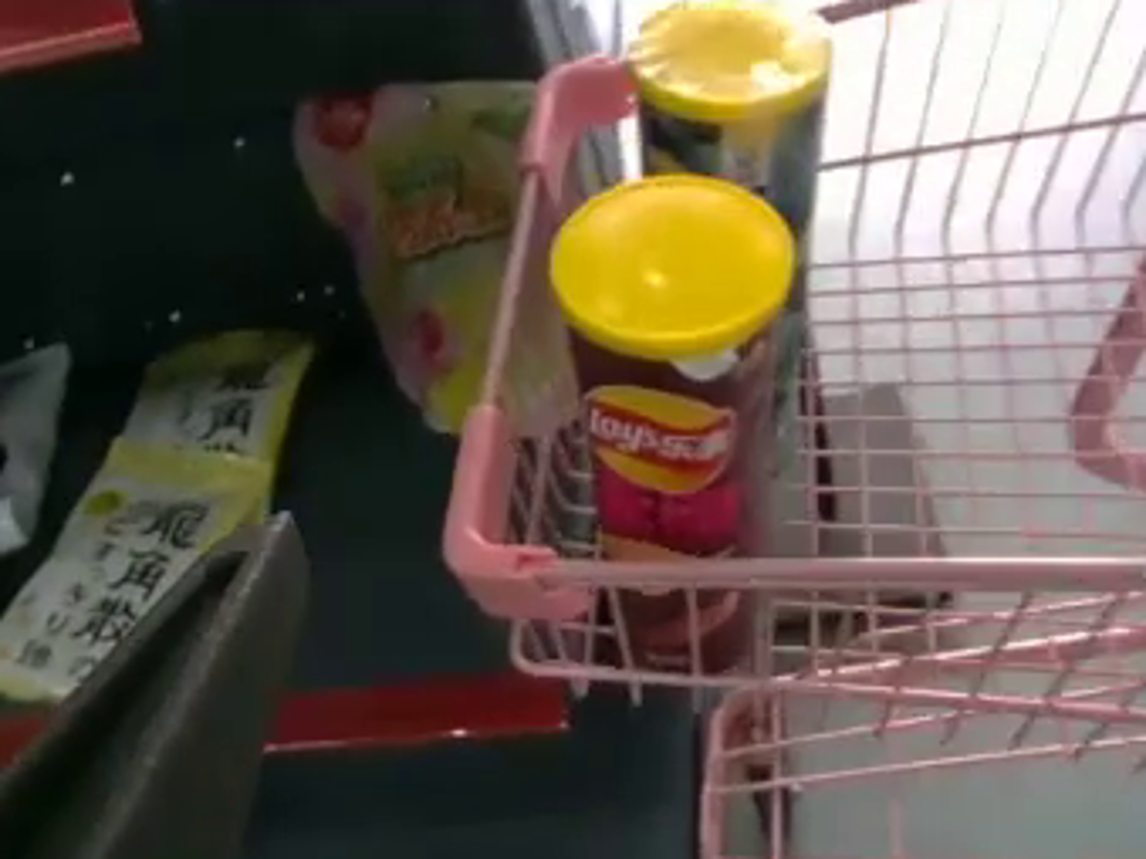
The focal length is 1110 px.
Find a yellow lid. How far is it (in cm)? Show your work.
Pixel: (677, 248)
Endpoints: (552, 267), (792, 267)
Size in the image = 792 - 552 = 240 px
True size: about 6.8 cm
Distance from the camera = focal length * true size / size in the image = 1110 * 6.8 / 240 = 31.4 cm
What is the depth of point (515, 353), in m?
0.46
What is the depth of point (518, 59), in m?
0.62
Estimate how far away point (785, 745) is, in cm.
100.2
